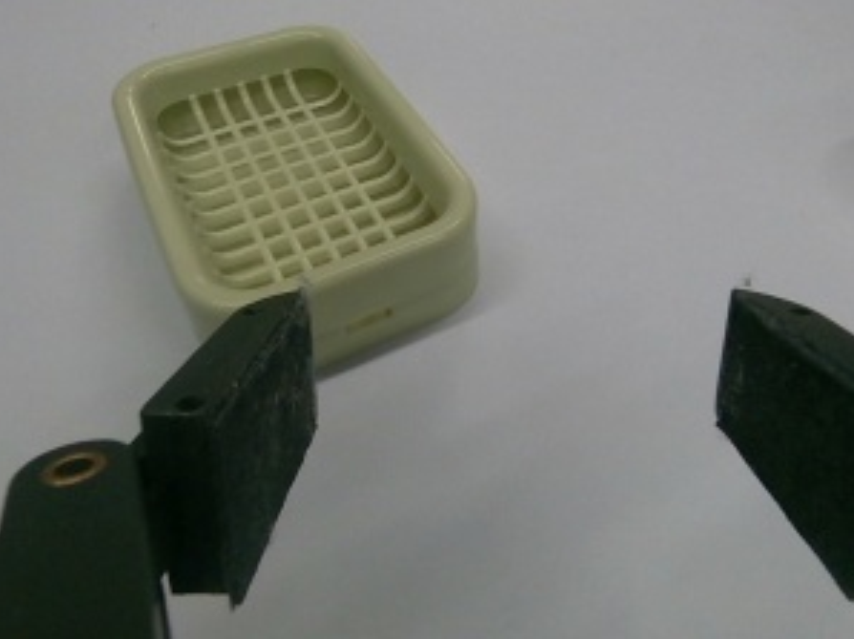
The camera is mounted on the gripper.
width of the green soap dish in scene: 8.3 centimetres
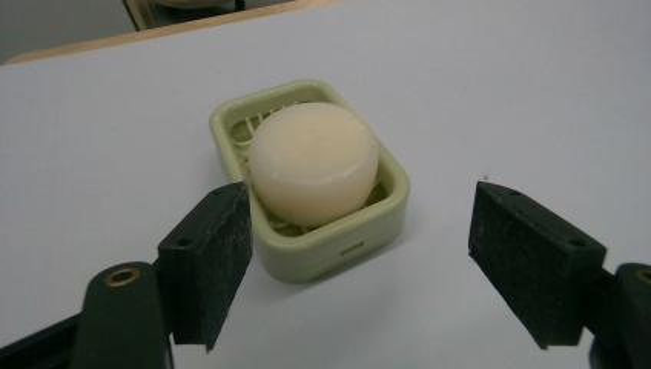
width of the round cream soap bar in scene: 6.4 centimetres
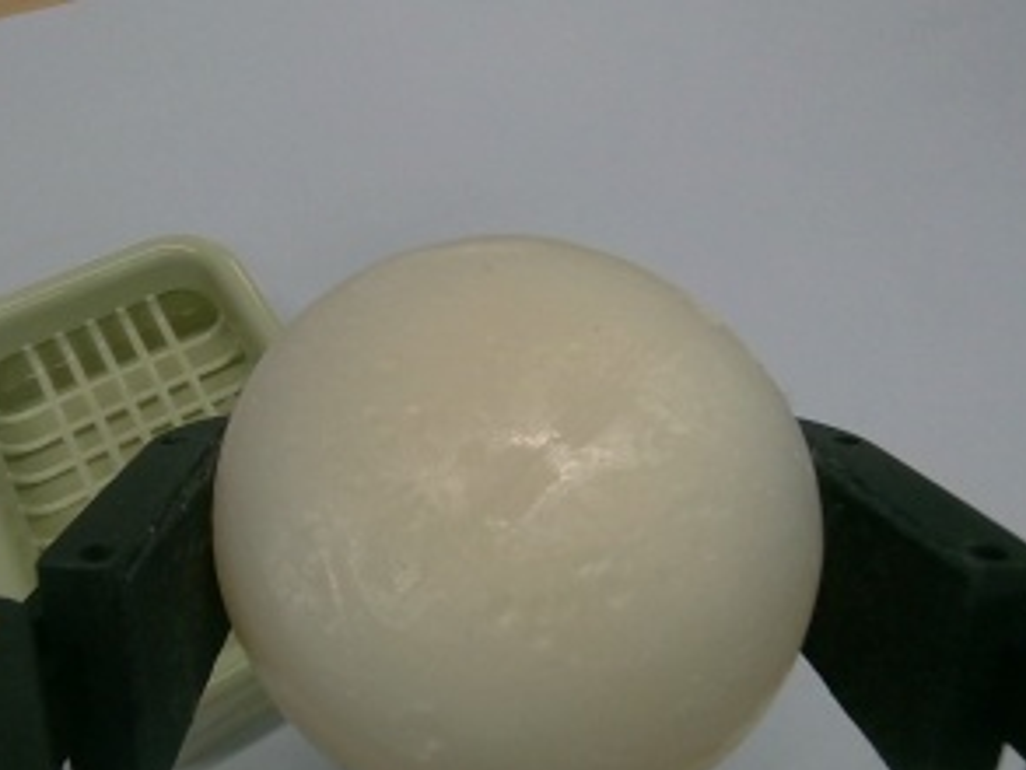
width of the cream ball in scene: 6.1 centimetres
